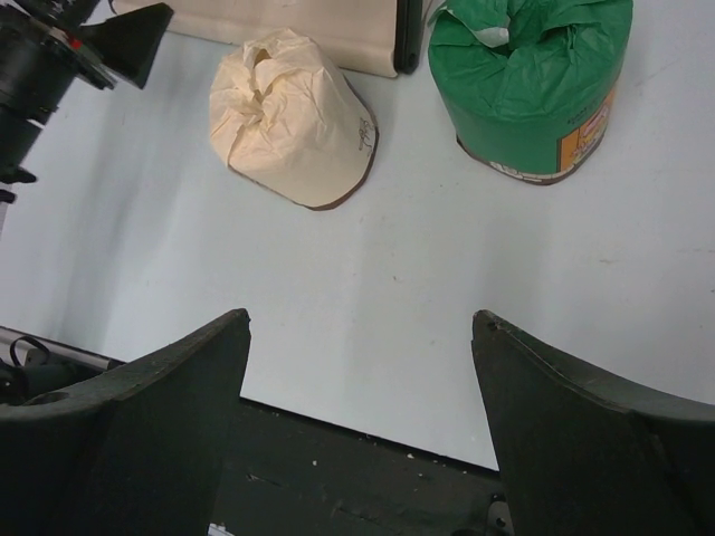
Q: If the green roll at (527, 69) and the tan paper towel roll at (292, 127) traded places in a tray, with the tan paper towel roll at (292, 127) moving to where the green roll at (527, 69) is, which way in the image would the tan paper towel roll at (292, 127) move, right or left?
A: right
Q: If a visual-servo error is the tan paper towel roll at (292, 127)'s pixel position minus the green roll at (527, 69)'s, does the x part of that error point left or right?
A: left
